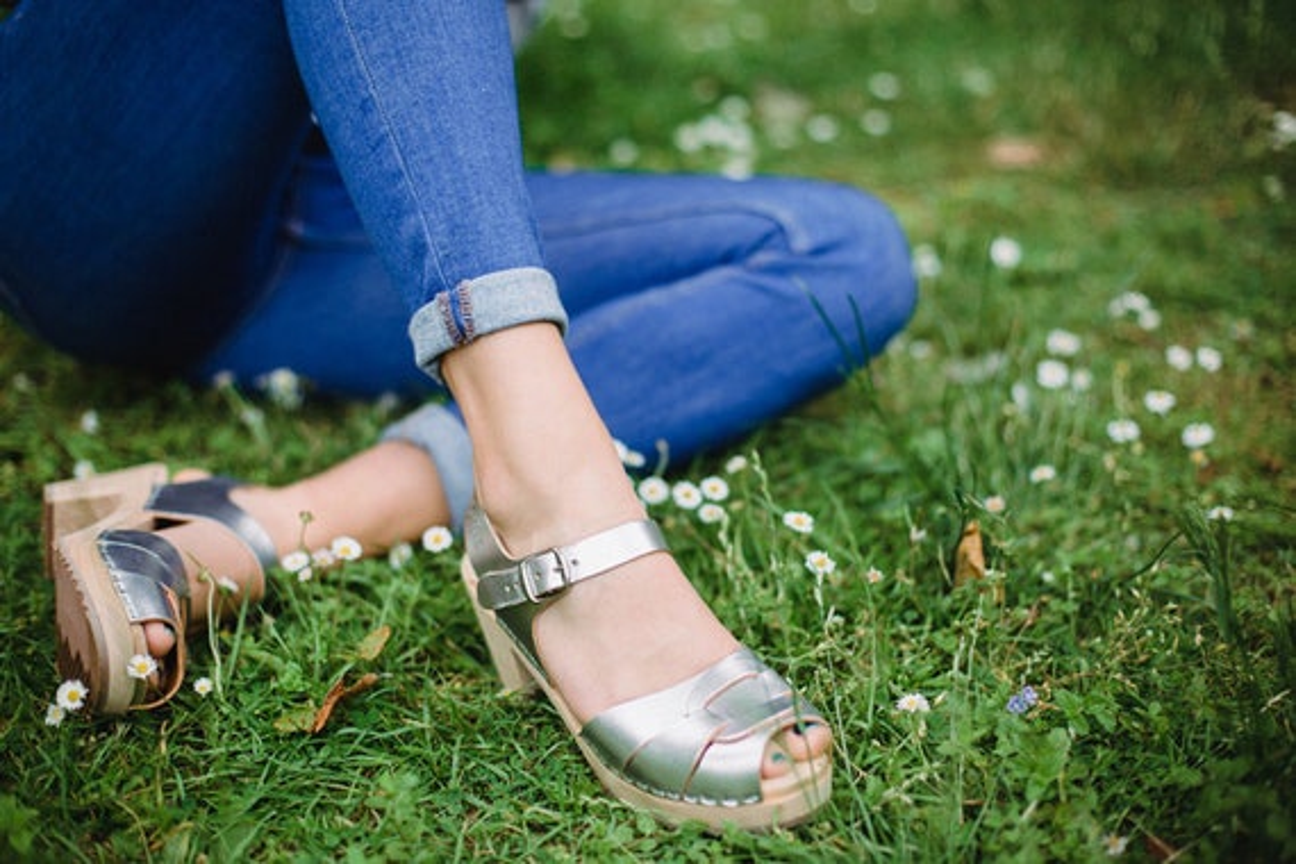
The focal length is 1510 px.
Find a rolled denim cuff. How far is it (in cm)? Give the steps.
Location: (483, 312)
Opposite edges: (410, 339), (555, 283)
Apparent size = √((555 - 410)² + (339 - 283)²) = 155 px
Physical size ≈ 8.1 cm
Depth = focal length · physical size / apparent size = 1510 · 8.1 / 155 = 78.9 cm
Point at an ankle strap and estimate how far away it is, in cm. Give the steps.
Location: (555, 562)
Opposite edges: (478, 576), (665, 540)
Apparent size = √((665 - 478)² + (576 - 540)²) = 190 px
Physical size ≈ 10.2 cm
Depth = focal length · physical size / apparent size = 1510 · 10.2 / 190 = 81.1 cm
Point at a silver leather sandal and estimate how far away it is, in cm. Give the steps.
Location: (660, 726)
Opposite edges: (464, 540), (806, 817)
Apparent size = √((806 - 464)² + (817 - 540)²) = 440 px
Physical size ≈ 22.7 cm
Depth = focal length · physical size / apparent size = 1510 · 22.7 / 440 = 77.9 cm
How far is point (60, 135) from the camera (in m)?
0.906
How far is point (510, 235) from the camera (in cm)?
79.5
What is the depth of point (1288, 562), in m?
0.962
